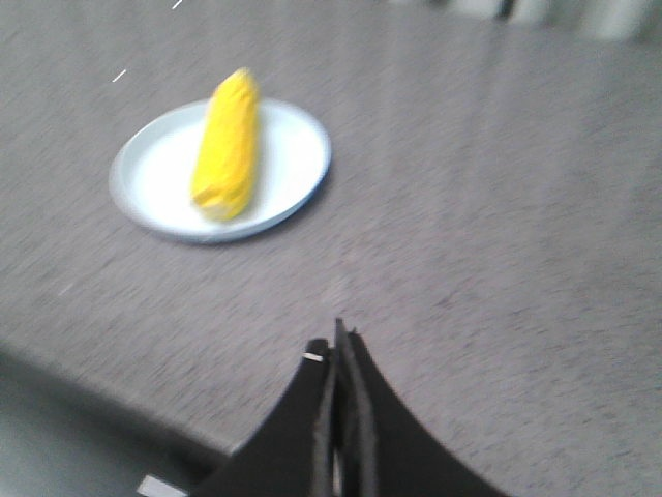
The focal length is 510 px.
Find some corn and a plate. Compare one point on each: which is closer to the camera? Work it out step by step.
Corn: at (226, 142), depth: about 42.4 cm
Plate: at (290, 155), depth: about 48.3 cm
Depths: 42.4 < 48.3
Answer: corn
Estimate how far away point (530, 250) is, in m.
0.406
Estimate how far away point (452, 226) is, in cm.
42.4
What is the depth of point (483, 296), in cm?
37.4
